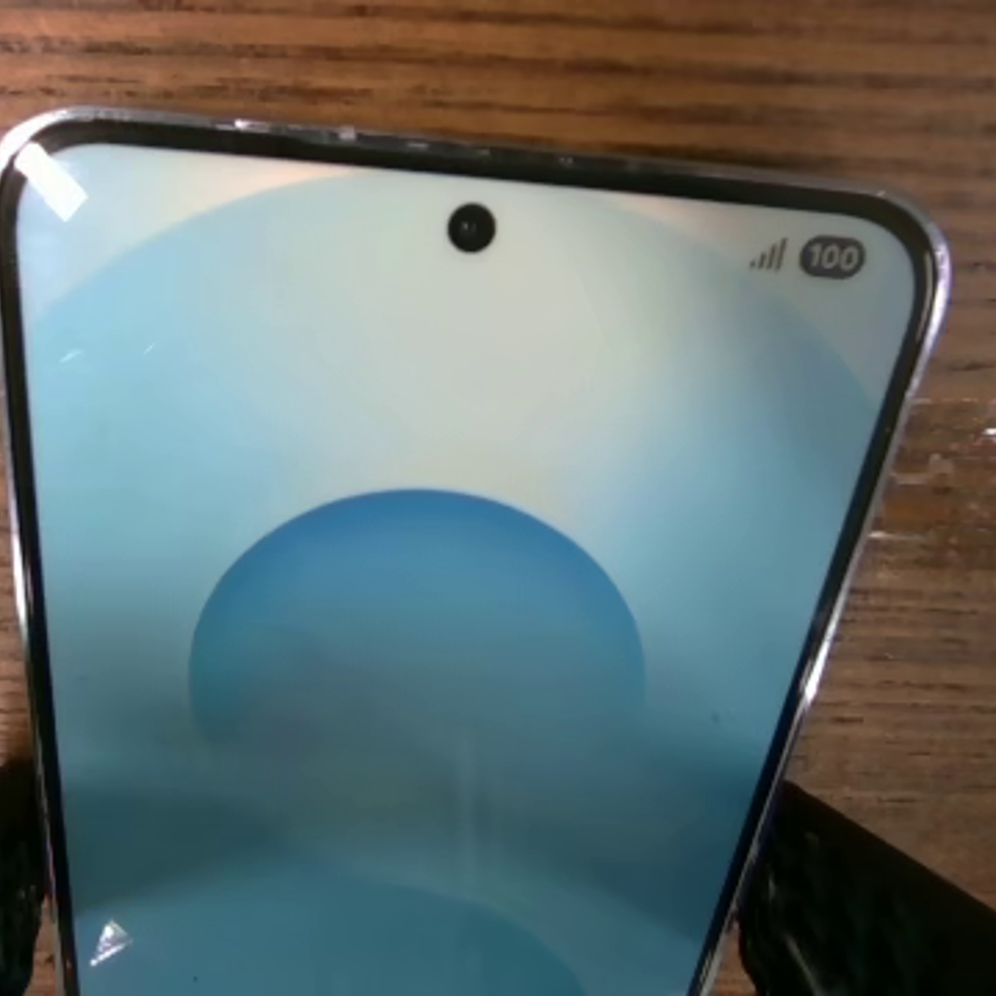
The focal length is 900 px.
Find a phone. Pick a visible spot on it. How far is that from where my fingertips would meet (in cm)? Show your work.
Where the fingertips would meet: pixel (391, 818), depth ≈ 9.5 cm
Phone: pixel (457, 399), depth ≈ 6.9 cm
Ahead = object depth - fingertip depth = 6.9 - 9.5 = -2.6 cm
Right of the fingertips ≈ 0.5 cm
Down from the fingertips ≈ -4.2 cm
Total distance = sqrt(ahead^2 + right^2 + down^2) = sqrt((-2.6)^2 + 0.5^2 + (-4.2)^2) = 5.0 cm
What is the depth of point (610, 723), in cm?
8.2
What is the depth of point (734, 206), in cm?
6.5
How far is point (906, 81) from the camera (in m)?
0.068
